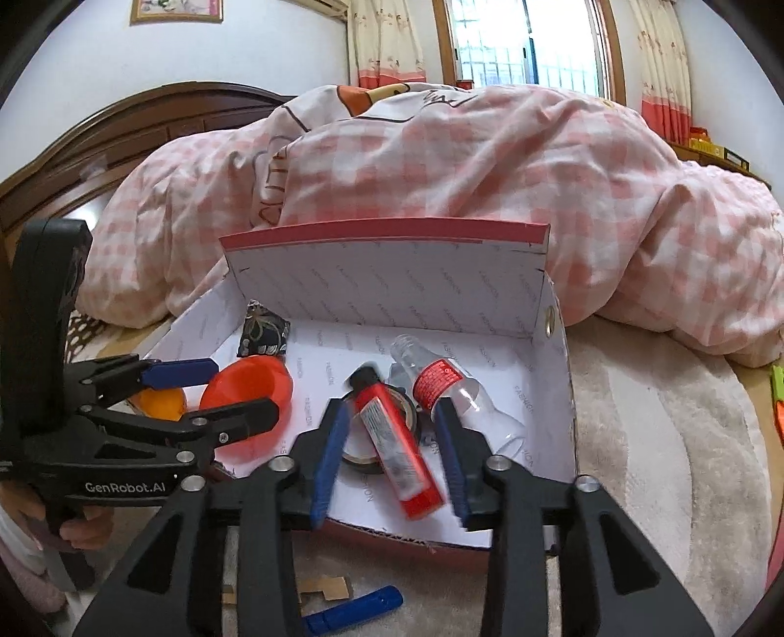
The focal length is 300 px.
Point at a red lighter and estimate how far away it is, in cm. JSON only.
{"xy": [404, 465], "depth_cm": 11.6}
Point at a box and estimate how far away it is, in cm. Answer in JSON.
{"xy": [466, 286], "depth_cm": 20.1}
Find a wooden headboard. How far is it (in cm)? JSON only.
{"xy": [224, 105], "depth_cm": 95.9}
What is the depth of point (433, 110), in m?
0.191
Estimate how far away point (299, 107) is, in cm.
24.6
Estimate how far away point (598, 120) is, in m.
0.147
